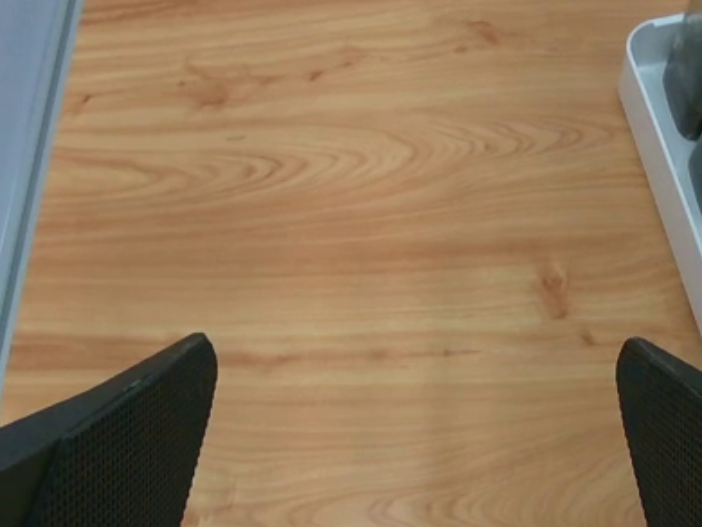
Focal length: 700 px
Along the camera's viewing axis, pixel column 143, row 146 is 18.5 inches out.
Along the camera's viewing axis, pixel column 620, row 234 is 15.1 inches out.
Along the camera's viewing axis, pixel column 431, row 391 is 14.8 inches out.
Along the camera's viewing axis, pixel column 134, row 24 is 20.0 inches out.
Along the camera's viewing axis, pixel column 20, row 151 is 21.4 inches out.
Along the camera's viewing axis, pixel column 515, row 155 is 16.3 inches out.
